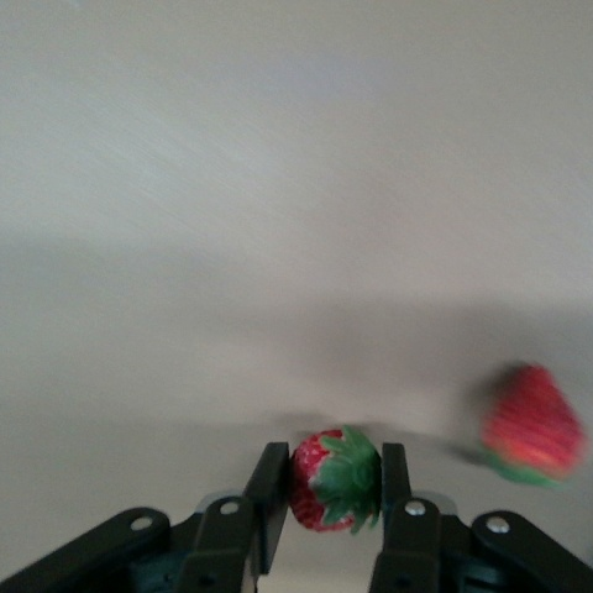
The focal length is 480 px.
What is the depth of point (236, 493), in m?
0.175
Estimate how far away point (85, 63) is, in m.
0.159
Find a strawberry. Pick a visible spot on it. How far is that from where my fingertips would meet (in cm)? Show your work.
Where the fingertips would meet: at (337, 472), depth ≈ 16.4 cm
Strawberry: at (334, 497), depth ≈ 13.9 cm
Forward = object depth - fingertip depth = 13.9 - 16.4 = -2.5 cm
Right of the fingertips ≈ 0.1 cm
Down from the fingertips ≈ -0.2 cm
Distance = √(forward² + right² + down²) = √((-2.5)² + 0.1² + (-0.2)²) = 2.5 cm
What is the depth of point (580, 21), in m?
0.157
